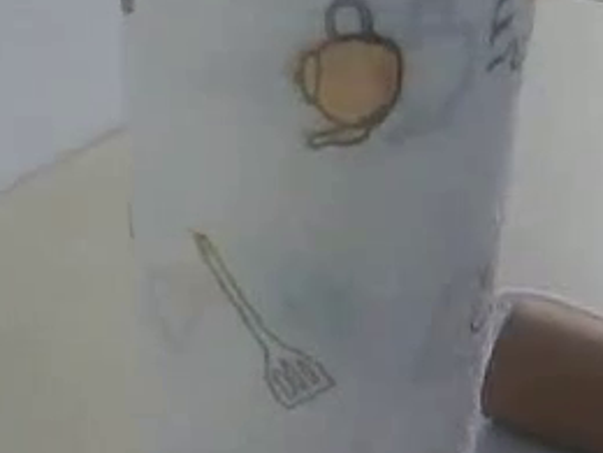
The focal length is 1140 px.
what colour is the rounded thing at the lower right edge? it's brown.
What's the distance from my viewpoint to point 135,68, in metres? Roughly 0.207 m
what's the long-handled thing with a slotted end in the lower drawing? a spatula
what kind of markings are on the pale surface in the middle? it has outlined drawings of kitchen things on it, with some fainter shapes around them.
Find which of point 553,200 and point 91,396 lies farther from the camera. Point 553,200
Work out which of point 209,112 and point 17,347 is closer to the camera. Point 209,112
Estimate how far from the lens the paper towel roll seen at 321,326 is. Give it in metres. Roughly 0.213 m
